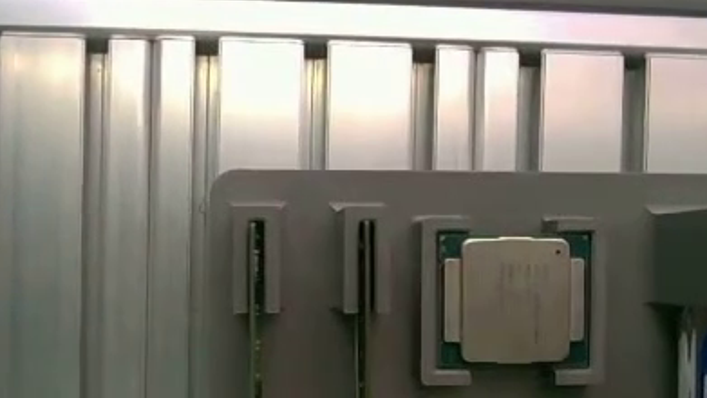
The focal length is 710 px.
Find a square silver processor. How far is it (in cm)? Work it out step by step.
Location: (514, 279)
Opposite edges: (515, 237), (515, 362)
Apparent span = 362 - 237 = 125 px
Actual span ≈ 4.3 cm
Distance = focal length * actual span / apparent span = 710 * 4.3 / 125 = 24.4 cm
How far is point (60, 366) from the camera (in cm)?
26.2
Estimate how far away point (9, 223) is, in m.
0.260
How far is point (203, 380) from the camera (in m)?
0.264
